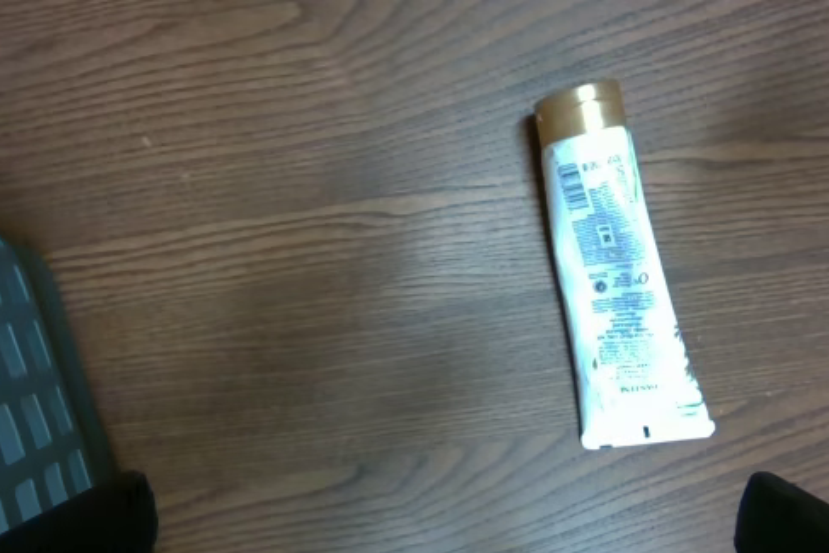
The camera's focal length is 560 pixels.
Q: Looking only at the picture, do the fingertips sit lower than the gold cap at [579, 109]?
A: Yes.
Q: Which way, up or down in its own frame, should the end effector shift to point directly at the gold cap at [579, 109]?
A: Shift up.
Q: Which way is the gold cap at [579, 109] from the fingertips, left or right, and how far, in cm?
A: Looks like 7.6 centimetres right.
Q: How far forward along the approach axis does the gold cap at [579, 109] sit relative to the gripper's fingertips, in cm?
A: 23.9 centimetres or so.
